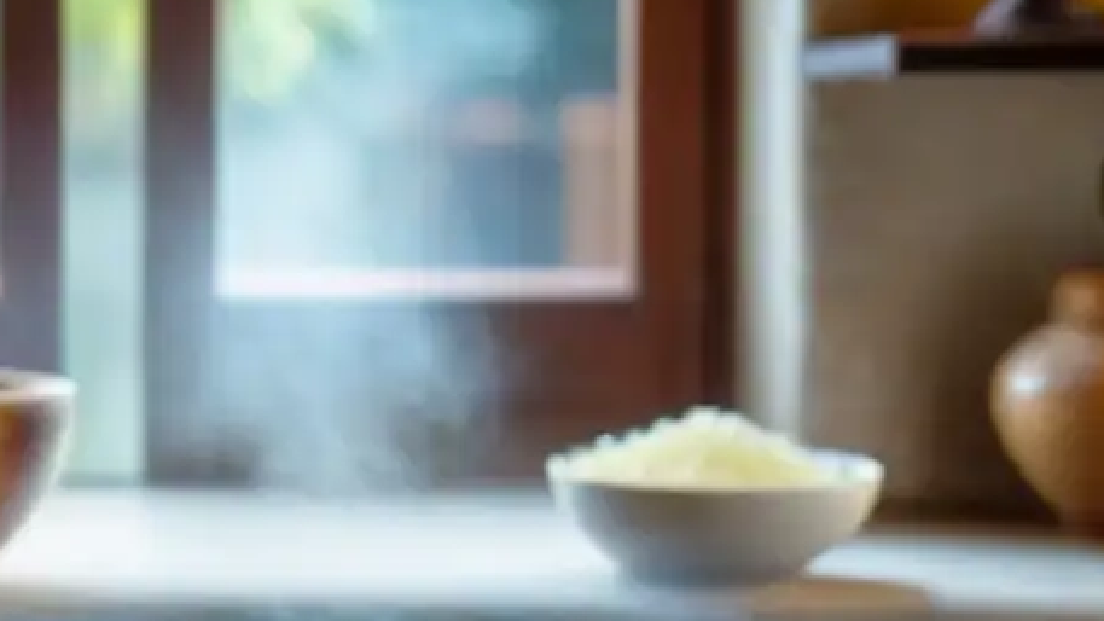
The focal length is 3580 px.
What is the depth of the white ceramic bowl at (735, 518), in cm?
273.8
